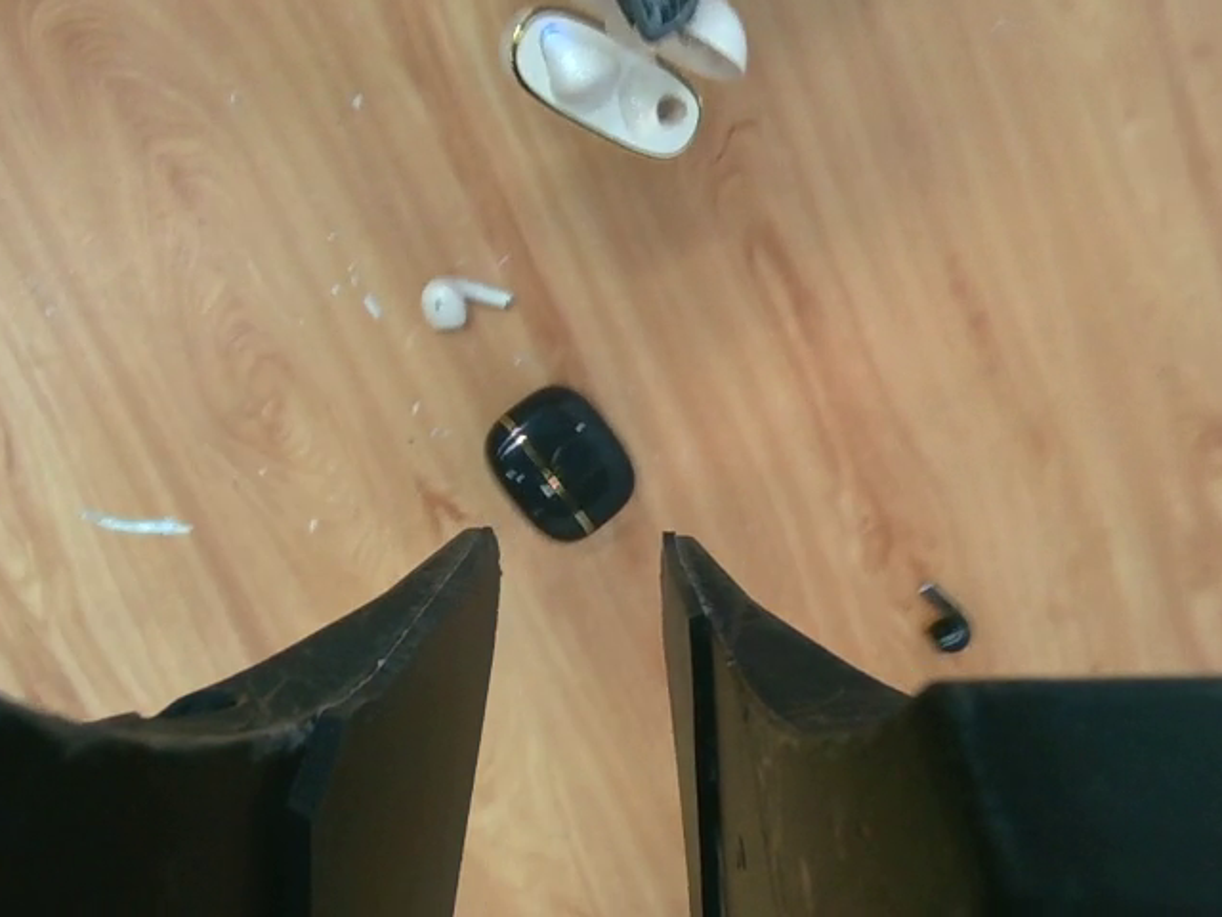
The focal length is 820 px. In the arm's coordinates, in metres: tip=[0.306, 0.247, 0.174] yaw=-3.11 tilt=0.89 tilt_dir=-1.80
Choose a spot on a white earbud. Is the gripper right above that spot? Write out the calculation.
White earbud: at (449, 291)
Where the gripper would land: (470, 492)
Gap right in the picture ≈ -0.007 m
Gap up in the picture ≈ 0.072 m
Picture right, in the arm's axes = (cos(yaw), sin(yaw)) = (cos(-3.11), sin(-3.11)) = (-1.000, -0.032)
Picture up, in the arm's axes = (-sin(yaw), cos(yaw)) = (0.032, -1.000)
Move = gap right × picture right + gap up × picture up = -0.007 × (-1.000, -0.032) + 0.072 × (0.032, -1.000) = (0.009, -0.072) m
Target = tip + move = (0.306, 0.247) + (0.009, -0.072) = (0.315, 0.175) m
Distance to move = √(0.009² + (-0.072)²) = 0.073 m
Lined up (within 0.02 m)? 0.073 ≥ 0.02, so no
